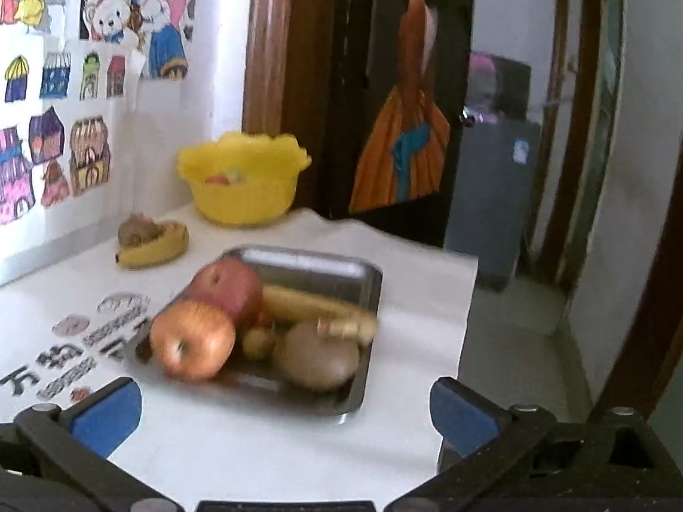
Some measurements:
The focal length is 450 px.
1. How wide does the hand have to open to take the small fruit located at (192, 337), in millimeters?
66
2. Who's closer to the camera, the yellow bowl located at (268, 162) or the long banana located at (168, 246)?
long banana
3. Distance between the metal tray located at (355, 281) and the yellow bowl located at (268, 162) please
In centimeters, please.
32.5
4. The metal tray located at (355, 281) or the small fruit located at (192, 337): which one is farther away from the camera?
metal tray
